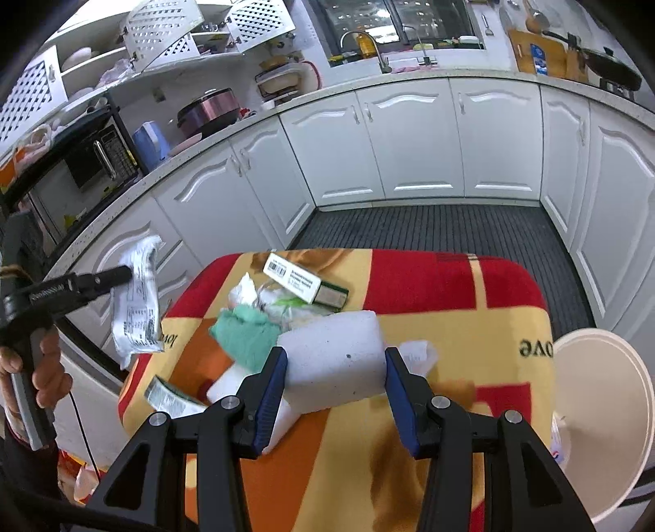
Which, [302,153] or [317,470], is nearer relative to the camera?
[317,470]

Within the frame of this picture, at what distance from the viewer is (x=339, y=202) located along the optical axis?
1.494 meters

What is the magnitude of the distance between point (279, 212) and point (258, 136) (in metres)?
0.417

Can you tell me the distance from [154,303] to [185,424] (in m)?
0.175

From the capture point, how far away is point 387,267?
309 mm

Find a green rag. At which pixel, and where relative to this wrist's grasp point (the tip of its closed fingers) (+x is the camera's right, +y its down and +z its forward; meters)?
(244, 334), offset (-0.080, 0.004, 0.092)

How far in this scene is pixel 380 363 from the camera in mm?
103

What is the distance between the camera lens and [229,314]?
0.243 metres

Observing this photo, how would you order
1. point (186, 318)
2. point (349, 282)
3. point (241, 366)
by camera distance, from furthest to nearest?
point (186, 318), point (349, 282), point (241, 366)

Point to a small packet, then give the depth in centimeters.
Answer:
(170,395), 20.7 centimeters

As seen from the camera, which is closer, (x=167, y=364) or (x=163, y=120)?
(x=167, y=364)

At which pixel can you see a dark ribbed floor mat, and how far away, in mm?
(430, 225), 1169 mm

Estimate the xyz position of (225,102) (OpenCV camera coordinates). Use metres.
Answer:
(-0.497, -0.885, 0.874)

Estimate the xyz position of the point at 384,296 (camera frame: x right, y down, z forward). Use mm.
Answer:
(61, 8, 279)

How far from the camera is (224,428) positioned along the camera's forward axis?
0.061 m

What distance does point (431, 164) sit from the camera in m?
1.110

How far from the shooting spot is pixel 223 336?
232 mm

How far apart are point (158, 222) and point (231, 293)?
61.2 centimetres

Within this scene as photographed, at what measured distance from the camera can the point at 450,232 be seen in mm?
1092

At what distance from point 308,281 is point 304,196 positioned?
4.343 feet

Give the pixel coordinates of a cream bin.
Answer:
(602,413)

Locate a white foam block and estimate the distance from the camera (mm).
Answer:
[334,352], 105 mm

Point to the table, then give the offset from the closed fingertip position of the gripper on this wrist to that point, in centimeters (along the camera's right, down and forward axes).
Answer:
(450, 295), offset (12.8, -3.1, 12.0)
